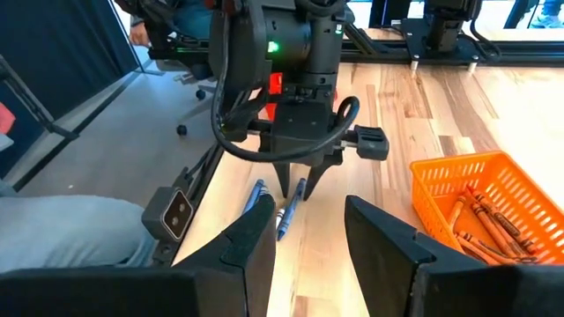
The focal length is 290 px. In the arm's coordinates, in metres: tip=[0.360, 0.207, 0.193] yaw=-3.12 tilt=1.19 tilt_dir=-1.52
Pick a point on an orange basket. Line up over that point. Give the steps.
Orange basket: pixel (486, 171)
Going straight down, the gripper lands: below the picture
Error right in the picture ~ 0.209 m
Error up in the picture ~ 0.165 m
Picture right, in the arm's axes = (cos(yaw), sin(yaw)) = (cos(-3.12), sin(-3.12)) = (-1.000, -0.022)
Picture up, in the arm's axes = (-sin(yaw), cos(yaw)) = (0.022, -1.000)
Move = error right * picture right + error up * picture up = 0.209 * (-1.000, -0.022) + 0.165 * (0.022, -1.000) = (-0.205, -0.170) m
Goal = tip + move = (0.360, 0.207) + (-0.205, -0.170) = (0.155, 0.037) m
Length of the move = sqrt((-0.205)**2 + (-0.170)**2) = 0.266 m
Lined up already (within 0.02 m)? 0.266 >= 0.02, so no
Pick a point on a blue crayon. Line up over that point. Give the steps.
Blue crayon: pixel (298, 195)
Going straight down, the gripper lands: below the picture
Error right in the picture ~ -0.013 m
Error up in the picture ~ 0.165 m
Picture right, in the arm's axes = (cos(yaw), sin(yaw)) = (cos(-3.12), sin(-3.12)) = (-1.000, -0.022)
Picture up, in the arm's axes = (-sin(yaw), cos(yaw)) = (0.022, -1.000)
Move = error right * picture right + error up * picture up = -0.013 * (-1.000, -0.022) + 0.165 * (0.022, -1.000) = (0.017, -0.165) m
Goal = tip + move = (0.360, 0.207) + (0.017, -0.165) = (0.377, 0.042) m
Length of the move = sqrt(0.017**2 + (-0.165)**2) = 0.166 m
Lined up already (within 0.02 m)? 0.166 >= 0.02, so no
